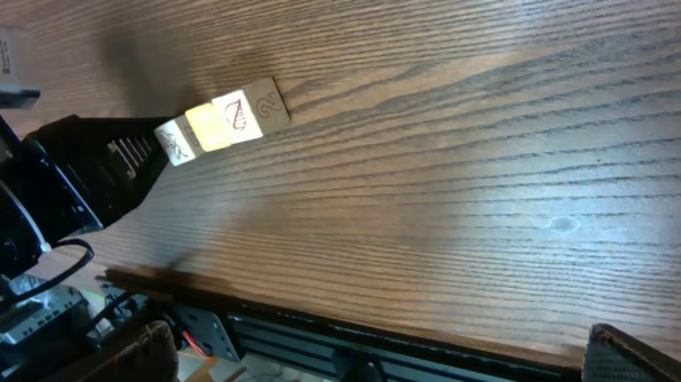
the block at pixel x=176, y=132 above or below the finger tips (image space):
Above.
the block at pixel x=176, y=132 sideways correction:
Left: 14.1cm.
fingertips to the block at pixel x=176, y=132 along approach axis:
21.2cm.
